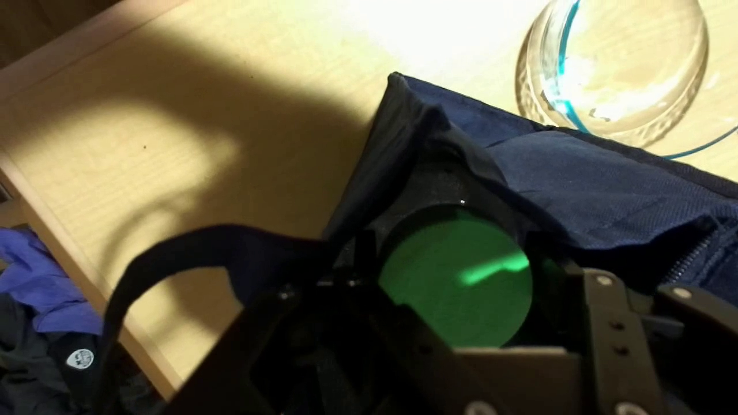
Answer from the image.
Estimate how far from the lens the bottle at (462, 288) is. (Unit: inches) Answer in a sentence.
The z-distance from the camera to the bottle at (462, 288) is 5.7 in.
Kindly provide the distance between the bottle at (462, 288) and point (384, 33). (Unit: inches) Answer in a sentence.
The actual distance between the bottle at (462, 288) and point (384, 33) is close to 10.2 in.
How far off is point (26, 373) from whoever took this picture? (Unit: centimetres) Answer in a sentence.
Measured from the camera, point (26, 373) is 73.6 cm away.
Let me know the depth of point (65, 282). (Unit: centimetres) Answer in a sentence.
From where the picture was taken, point (65, 282) is about 61.8 cm away.
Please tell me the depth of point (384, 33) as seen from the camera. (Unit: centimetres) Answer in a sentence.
The z-distance from the camera to point (384, 33) is 34.0 cm.
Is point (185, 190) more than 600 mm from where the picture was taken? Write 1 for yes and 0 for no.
0
